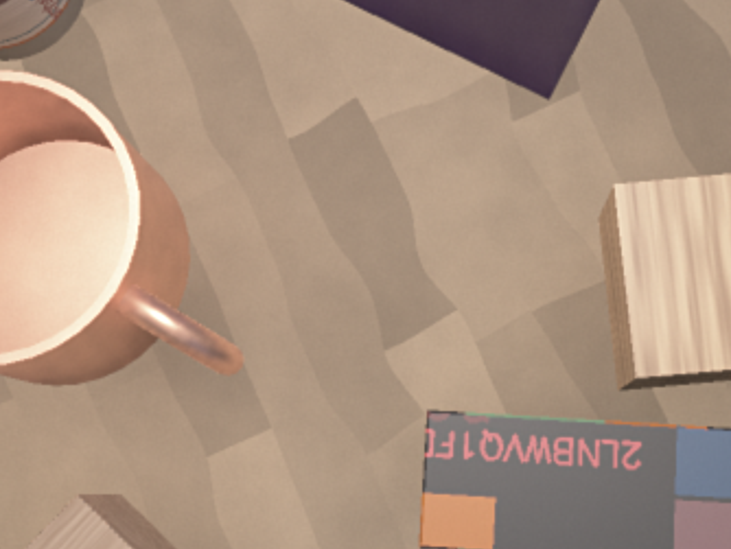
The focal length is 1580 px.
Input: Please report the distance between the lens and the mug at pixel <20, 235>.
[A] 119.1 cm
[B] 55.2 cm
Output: B
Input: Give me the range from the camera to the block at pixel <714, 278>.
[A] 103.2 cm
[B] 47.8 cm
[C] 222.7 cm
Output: B
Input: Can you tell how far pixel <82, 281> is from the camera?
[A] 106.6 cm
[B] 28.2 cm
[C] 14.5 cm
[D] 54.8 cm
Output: D
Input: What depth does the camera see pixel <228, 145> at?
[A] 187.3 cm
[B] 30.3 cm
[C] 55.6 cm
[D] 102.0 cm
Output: C
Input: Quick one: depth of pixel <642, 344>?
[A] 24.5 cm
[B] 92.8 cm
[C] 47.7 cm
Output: C
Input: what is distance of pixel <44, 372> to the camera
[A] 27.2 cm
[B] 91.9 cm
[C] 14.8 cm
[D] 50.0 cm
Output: D
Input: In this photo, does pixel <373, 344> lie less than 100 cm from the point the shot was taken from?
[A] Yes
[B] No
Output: A
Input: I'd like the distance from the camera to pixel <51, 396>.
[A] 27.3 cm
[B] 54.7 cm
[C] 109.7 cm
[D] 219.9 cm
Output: B
